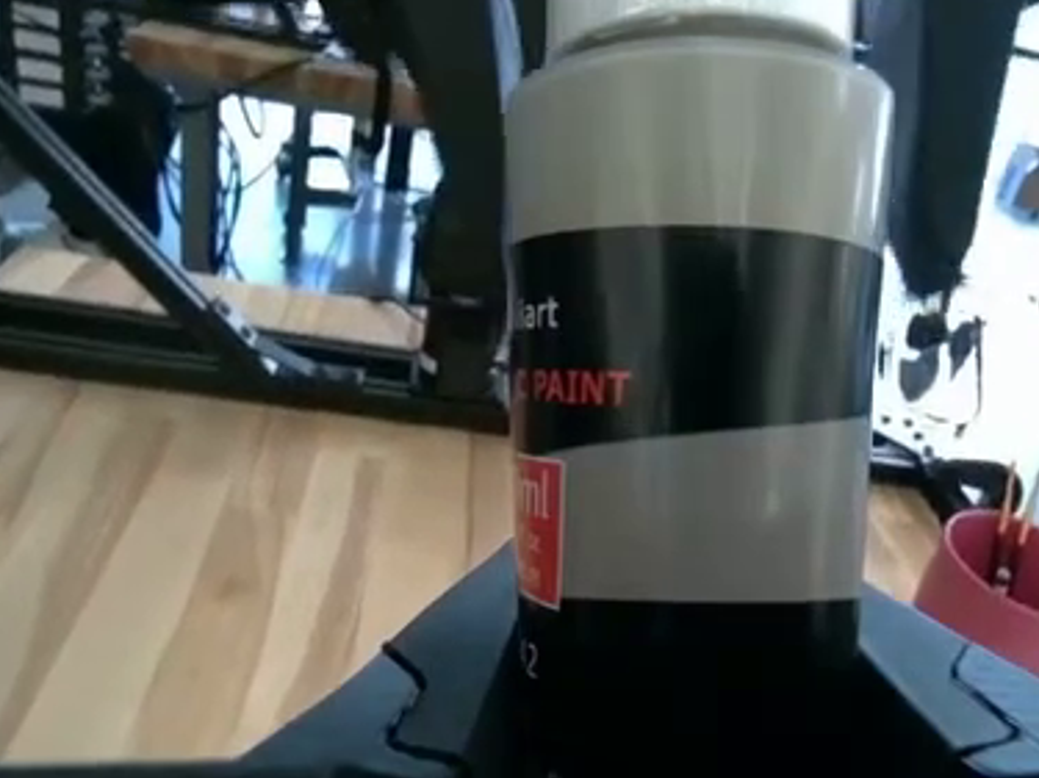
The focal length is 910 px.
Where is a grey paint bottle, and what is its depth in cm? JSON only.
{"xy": [699, 117], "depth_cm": 6.8}
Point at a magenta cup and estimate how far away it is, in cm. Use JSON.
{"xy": [1001, 618], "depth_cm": 37.9}
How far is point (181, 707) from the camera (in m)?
0.399
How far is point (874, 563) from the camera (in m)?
0.603
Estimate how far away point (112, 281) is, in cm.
70.6
